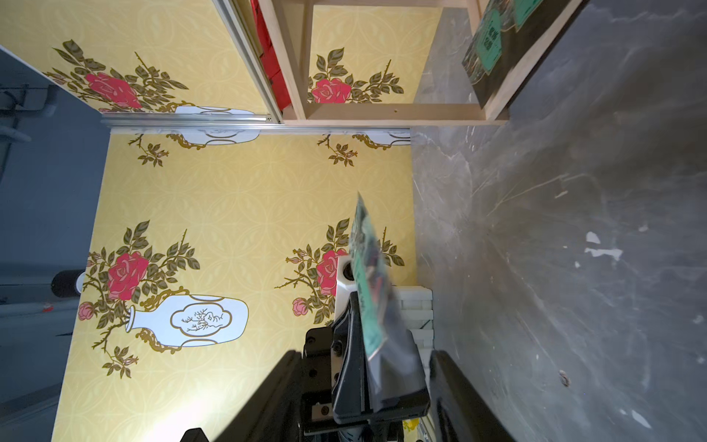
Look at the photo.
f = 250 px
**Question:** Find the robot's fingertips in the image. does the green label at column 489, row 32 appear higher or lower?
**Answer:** higher

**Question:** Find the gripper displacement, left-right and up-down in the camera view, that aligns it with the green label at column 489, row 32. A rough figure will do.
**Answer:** 120 millimetres right and 133 millimetres up

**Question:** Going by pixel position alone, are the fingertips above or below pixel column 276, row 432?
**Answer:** above

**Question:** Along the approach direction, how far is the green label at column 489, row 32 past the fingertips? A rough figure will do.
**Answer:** 225 millimetres

